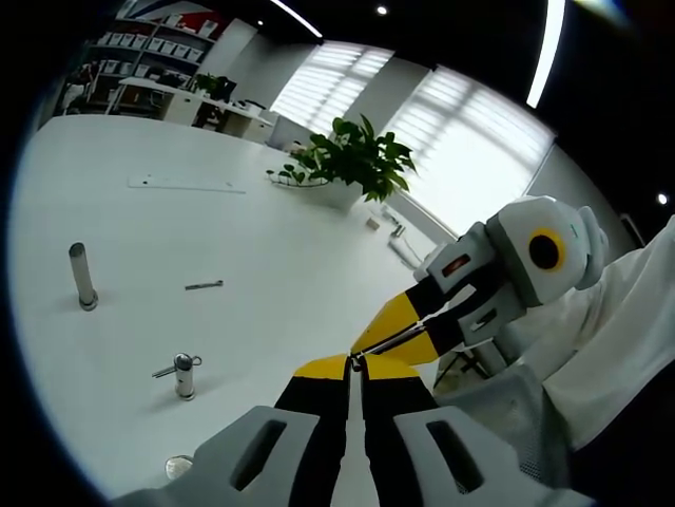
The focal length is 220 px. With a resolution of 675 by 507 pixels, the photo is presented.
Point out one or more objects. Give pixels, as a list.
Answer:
- desk [117,222]
- cotter pin [165,370]

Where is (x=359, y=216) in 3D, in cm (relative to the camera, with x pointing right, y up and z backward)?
(3.2, 18.0, -95.3)

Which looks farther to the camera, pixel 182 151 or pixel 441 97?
pixel 441 97

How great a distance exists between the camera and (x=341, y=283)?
1.386 ft

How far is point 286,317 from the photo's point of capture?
0.273 m

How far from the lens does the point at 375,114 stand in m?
2.337

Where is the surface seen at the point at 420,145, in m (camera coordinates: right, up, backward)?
(0.769, 1.260, -2.194)

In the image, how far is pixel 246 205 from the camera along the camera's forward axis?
43.8 cm

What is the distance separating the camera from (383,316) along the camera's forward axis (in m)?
0.131

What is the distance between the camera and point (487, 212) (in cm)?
197.1

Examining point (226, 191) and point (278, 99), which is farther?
point (278, 99)

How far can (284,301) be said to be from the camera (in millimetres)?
294

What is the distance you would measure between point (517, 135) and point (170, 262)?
2.832 metres

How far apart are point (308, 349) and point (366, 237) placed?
54.7cm

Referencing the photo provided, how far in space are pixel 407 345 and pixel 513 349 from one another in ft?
6.849

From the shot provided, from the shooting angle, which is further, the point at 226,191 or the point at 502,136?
the point at 502,136

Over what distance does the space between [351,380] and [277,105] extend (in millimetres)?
4243

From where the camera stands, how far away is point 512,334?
4.945 ft
